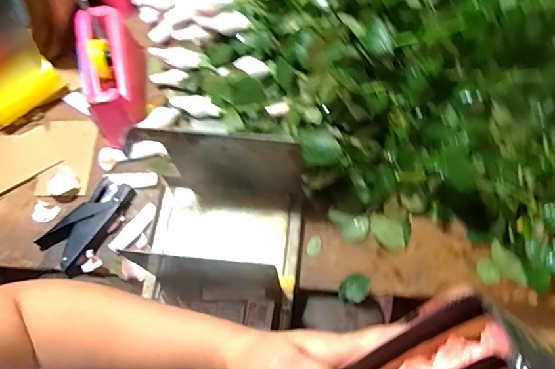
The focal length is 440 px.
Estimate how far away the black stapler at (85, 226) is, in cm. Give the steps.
Edges: (60, 261), (135, 191)
Physical span ≈ 15.6 cm
Span in the image = sqrt((135 - 60)^2 + (261 - 191)^2) = 103 px
Distance = focal length * physical span / span in the image = 440 * 15.6 / 103 = 66.6 cm
